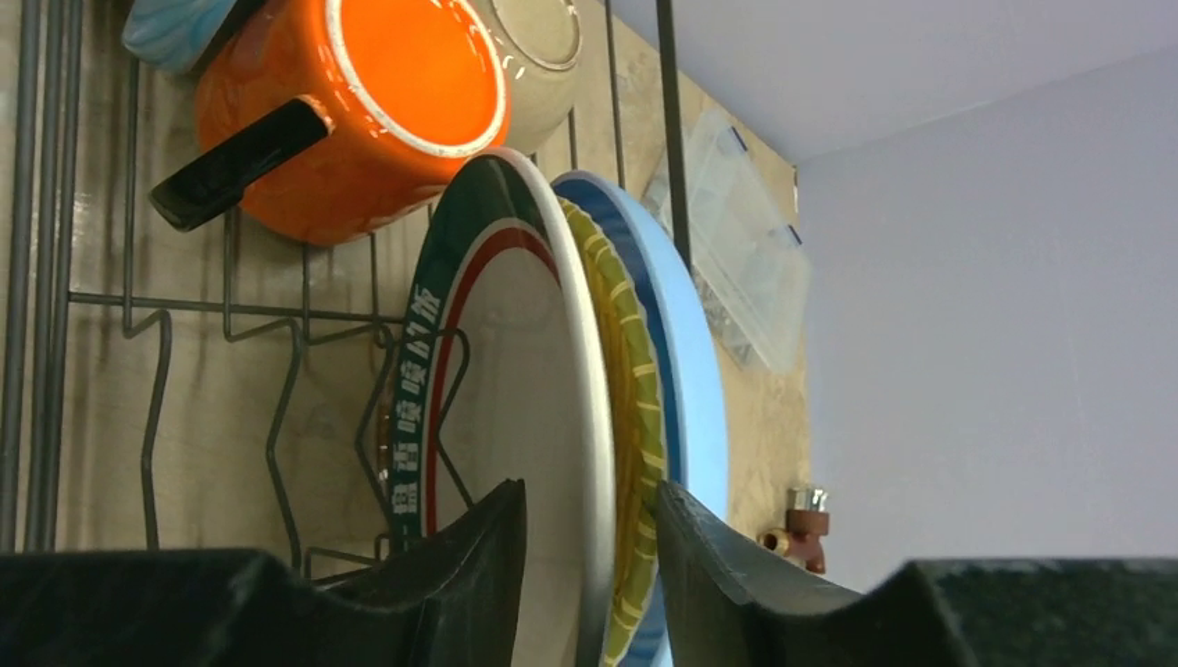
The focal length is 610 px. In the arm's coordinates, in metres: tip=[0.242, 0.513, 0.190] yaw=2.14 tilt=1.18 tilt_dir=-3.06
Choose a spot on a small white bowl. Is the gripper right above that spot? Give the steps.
Small white bowl: pixel (535, 42)
Spot straight below the gripper: (590, 489)
Gap right in the picture ≈ 0.049 m, ignoring height (the point only appears left of the landing spot because of the viewpoint)
Gap up in the picture ≈ 0.195 m
Picture right, in the arm's axes = (cos(yaw), sin(yaw)) = (cos(2.14), sin(2.14)) = (-0.539, 0.842)
Picture up, in the arm's axes = (-sin(yaw), cos(yaw)) = (-0.842, -0.539)
Move = gap right * picture right + gap up * picture up = 0.049 * (-0.539, 0.842) + 0.195 * (-0.842, -0.539) = (-0.191, -0.064) m
Target = tip + move = (0.242, 0.513) + (-0.191, -0.064) = (0.051, 0.449) m
Distance to move = sqrt((-0.191)^2 + (-0.064)^2) = 0.201 m
Lined up (within 0.02 m)? 0.201 >= 0.02, so no
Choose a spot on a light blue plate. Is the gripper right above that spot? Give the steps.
Light blue plate: pixel (695, 375)
Spot straight below the gripper: (590, 489)
Gap right in the picture ≈ 0.016 m
Gap up in the picture ≈ 0.027 m
Picture right, in the arm's axes = (cos(yaw), sin(yaw)) = (cos(2.14), sin(2.14)) = (-0.539, 0.842)
Picture up, in the arm's axes = (-sin(yaw), cos(yaw)) = (-0.842, -0.539)
Move = gap right * picture right + gap up * picture up = 0.016 * (-0.539, 0.842) + 0.027 * (-0.842, -0.539) = (-0.031, -0.001) m
Target = tip + move = (0.242, 0.513) + (-0.031, -0.001) = (0.211, 0.512) m
Distance to move = sqrt((-0.031)^2 + (-0.001)^2) = 0.031 m
Lined up (within 0.02 m)? 0.031 >= 0.02, so no
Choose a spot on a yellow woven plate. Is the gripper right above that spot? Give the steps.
Yellow woven plate: pixel (628, 361)
Spot straight below the gripper: (590, 489)
Gap right in the picture ≈ -0.003 m
Gap up in the picture ≈ 0.028 m
Picture right, in the arm's axes = (cos(yaw), sin(yaw)) = (cos(2.14), sin(2.14)) = (-0.539, 0.842)
Picture up, in the arm's axes = (-sin(yaw), cos(yaw)) = (-0.842, -0.539)
Move = gap right * picture right + gap up * picture up = -0.003 * (-0.539, 0.842) + 0.028 * (-0.842, -0.539) = (-0.022, -0.018) m
Target = tip + move = (0.242, 0.513) + (-0.022, -0.018) = (0.220, 0.495) m
Distance to move = sqrt((-0.022)^2 + (-0.018)^2) = 0.028 m
Lined up (within 0.02 m)? 0.028 >= 0.02, so no
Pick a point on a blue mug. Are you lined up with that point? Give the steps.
Blue mug: pixel (174, 28)
Spot straight below the gripper: (590, 489)
Gap right in the picture ≈ -0.079 m
Gap up in the picture ≈ 0.132 m
Picture right, in the arm's axes = (cos(yaw), sin(yaw)) = (cos(2.14), sin(2.14)) = (-0.539, 0.842)
Picture up, in the arm's axes = (-sin(yaw), cos(yaw)) = (-0.842, -0.539)
Move = gap right * picture right + gap up * picture up = -0.079 * (-0.539, 0.842) + 0.132 * (-0.842, -0.539) = (-0.069, -0.138) m
Target = tip + move = (0.242, 0.513) + (-0.069, -0.138) = (0.173, 0.375) m
Distance to move = sqrt((-0.069)^2 + (-0.138)^2) = 0.154 m
Lined up (within 0.02 m)? 0.154 >= 0.02, so no
